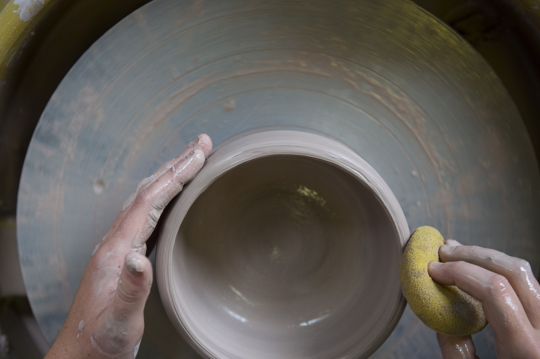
Check whether the width of the bowl wall is under 0.11m. True or false?
=> false
Find the depth of the yellow sponge. (Unit: m) Reply in plain English.
=> That's 0.225m.
